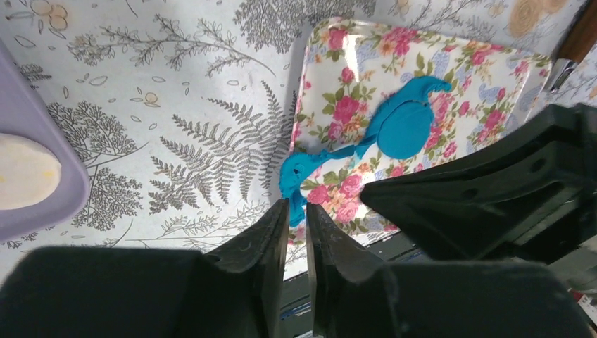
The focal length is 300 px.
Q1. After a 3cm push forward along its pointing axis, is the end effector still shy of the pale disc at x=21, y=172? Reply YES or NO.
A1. YES.

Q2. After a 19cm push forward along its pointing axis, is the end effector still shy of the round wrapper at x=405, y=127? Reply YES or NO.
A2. NO.

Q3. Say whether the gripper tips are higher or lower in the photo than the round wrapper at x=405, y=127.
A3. Lower.

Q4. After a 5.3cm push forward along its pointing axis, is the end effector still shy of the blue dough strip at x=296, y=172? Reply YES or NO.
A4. YES.

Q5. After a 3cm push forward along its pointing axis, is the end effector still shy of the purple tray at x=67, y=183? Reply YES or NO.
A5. YES.

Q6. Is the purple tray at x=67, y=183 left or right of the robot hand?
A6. Left.

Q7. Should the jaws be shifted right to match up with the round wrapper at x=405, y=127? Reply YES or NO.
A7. YES.

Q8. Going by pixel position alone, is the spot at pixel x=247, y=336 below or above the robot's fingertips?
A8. Below.

